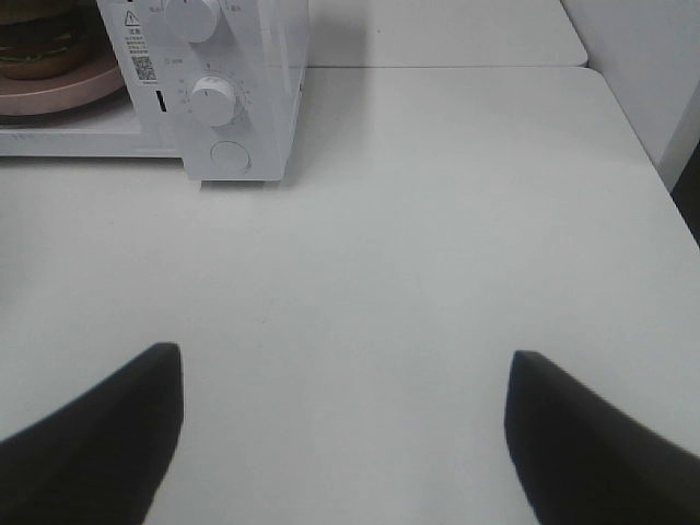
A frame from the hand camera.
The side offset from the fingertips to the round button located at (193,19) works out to 11.0 cm left.
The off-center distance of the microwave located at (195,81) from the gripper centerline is 12.2 cm left.
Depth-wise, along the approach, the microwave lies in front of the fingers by 37.0 cm.
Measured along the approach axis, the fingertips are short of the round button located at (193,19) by 33.2 cm.
